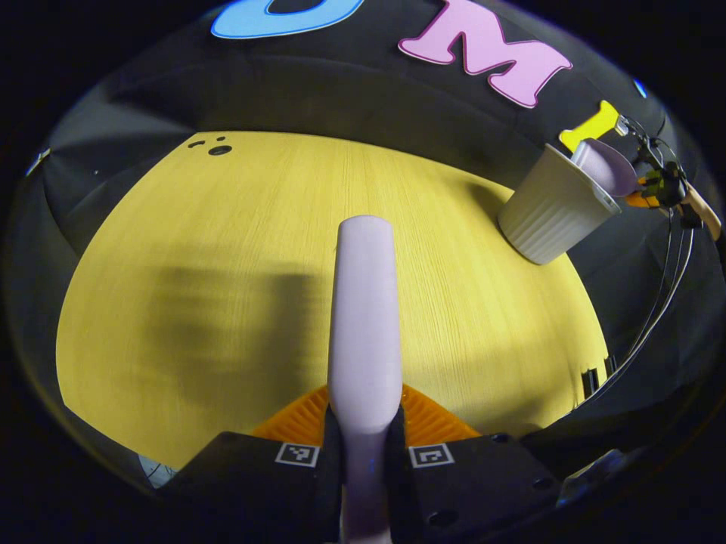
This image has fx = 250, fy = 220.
Between the pale lilac broom near (x=362, y=318) and the white ribbed garbage bin near (x=555, y=208), which is further from where the shot was taken?
the white ribbed garbage bin
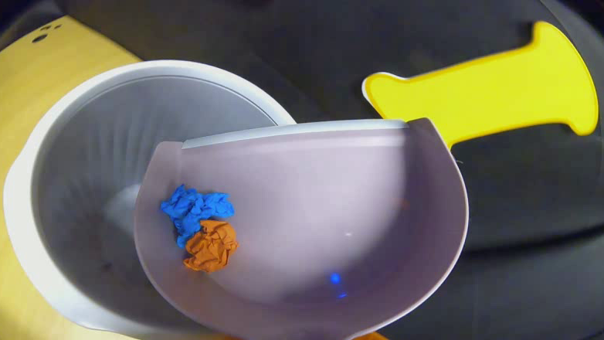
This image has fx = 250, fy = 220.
Between the surface at (x=373, y=336) and the surface at (x=370, y=220), which is further from where the shot was taken?
the surface at (x=370, y=220)
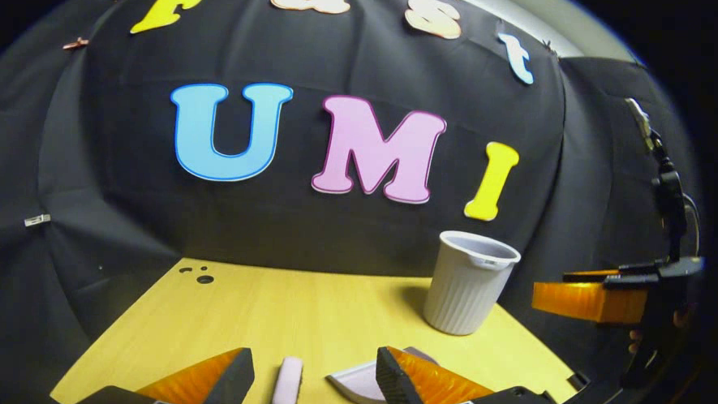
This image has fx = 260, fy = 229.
Between the surface at (x=161, y=165) and the surface at (x=494, y=234), which is further from where the shot was taken?
the surface at (x=494, y=234)
